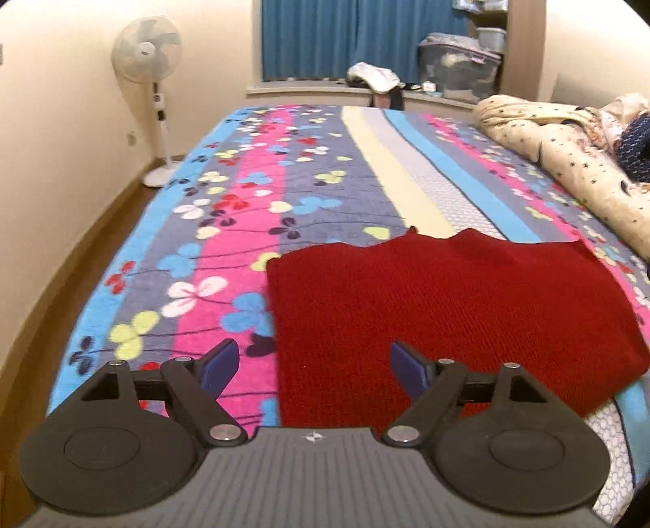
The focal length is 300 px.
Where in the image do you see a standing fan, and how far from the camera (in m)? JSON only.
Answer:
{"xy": [148, 73], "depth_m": 1.285}

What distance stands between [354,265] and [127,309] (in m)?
0.281

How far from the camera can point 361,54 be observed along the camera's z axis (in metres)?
2.037

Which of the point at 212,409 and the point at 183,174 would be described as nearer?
the point at 212,409

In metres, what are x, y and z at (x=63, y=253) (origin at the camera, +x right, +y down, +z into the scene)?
(-1.196, -0.085, 1.050)

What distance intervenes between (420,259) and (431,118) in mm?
1356

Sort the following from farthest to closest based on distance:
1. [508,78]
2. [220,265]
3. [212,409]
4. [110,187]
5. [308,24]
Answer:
[308,24] > [508,78] > [110,187] > [220,265] > [212,409]

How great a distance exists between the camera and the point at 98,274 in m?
1.106

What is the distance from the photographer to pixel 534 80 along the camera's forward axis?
155.2 centimetres

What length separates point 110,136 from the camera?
52.00 inches

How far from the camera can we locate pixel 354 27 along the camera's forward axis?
1.897m

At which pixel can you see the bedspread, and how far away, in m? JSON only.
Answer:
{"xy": [252, 211], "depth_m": 0.509}

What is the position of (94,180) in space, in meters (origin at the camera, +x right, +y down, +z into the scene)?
(-1.199, -0.493, 1.250)

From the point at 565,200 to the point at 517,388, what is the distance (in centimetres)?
101.6

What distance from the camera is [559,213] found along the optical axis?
61.4cm

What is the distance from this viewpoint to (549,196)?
2.335 ft

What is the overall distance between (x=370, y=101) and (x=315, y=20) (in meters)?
0.997

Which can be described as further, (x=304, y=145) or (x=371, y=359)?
(x=304, y=145)

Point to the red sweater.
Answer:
[447,317]

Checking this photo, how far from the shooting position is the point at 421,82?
6.868 feet
